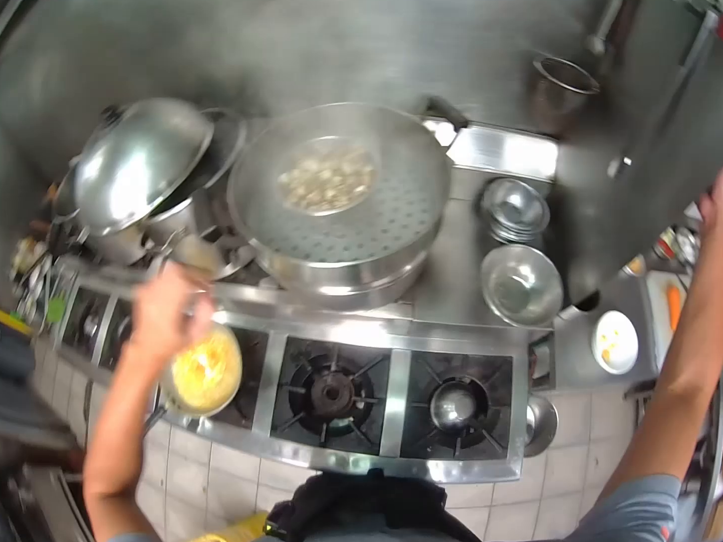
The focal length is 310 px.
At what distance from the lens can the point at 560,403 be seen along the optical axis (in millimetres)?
1212

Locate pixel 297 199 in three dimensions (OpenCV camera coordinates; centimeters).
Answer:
(-12.3, -13.6, 56.8)

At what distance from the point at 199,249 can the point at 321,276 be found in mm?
289

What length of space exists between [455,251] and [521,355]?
1.186 feet

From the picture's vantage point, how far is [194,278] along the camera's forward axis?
0.311m

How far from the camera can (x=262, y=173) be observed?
58.1cm

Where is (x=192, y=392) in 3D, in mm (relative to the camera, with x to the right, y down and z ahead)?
(-479, 346, 732)

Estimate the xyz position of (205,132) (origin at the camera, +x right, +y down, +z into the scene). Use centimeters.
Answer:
(-33.8, -29.8, 55.8)

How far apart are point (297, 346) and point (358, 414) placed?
0.843 feet

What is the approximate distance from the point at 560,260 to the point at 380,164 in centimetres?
54.3

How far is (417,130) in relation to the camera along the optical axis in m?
0.561

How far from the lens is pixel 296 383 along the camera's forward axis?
2.610ft

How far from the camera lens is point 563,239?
0.694 metres

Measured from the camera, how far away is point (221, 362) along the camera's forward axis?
76.2cm

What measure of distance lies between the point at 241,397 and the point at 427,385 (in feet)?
1.711

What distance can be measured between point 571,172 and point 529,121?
0.564 ft

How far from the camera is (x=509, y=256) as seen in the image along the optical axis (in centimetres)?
68.2

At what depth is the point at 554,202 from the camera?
705 mm
